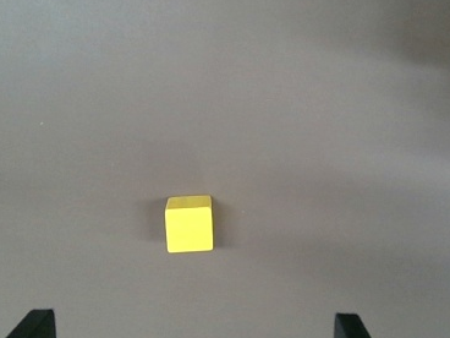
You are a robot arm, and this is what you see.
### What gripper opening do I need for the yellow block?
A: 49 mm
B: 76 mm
A: 49 mm

